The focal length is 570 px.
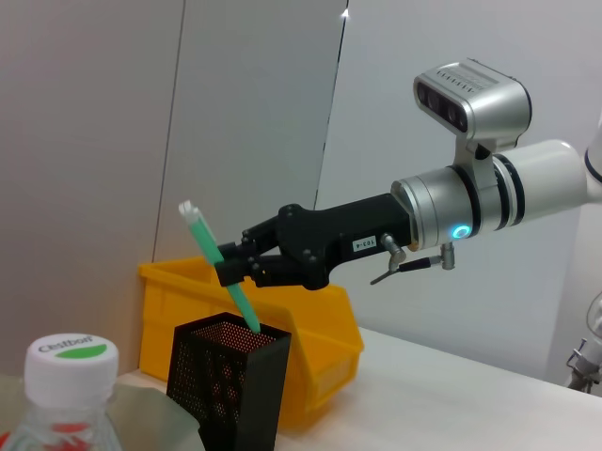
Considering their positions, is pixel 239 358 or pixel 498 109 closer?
pixel 498 109

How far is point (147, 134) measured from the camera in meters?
0.576

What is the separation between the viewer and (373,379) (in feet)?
2.376

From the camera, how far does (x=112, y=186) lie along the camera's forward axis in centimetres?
54.8

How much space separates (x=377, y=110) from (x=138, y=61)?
486 mm

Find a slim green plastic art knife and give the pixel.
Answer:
[205, 239]

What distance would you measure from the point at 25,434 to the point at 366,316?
79.2cm

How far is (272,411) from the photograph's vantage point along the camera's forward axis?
0.485m

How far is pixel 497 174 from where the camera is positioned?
0.432 meters

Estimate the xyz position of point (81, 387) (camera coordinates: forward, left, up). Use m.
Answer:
(0.203, 0.075, -0.056)

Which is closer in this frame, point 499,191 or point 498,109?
point 498,109

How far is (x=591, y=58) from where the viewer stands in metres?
0.818

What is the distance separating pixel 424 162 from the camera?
0.913 metres

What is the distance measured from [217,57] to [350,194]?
384 millimetres

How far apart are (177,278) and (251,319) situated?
0.424 feet

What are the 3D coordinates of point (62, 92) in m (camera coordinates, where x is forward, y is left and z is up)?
(0.476, 0.191, 0.112)

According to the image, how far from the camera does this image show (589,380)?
1.980 meters

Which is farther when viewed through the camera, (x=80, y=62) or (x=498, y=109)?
(x=80, y=62)
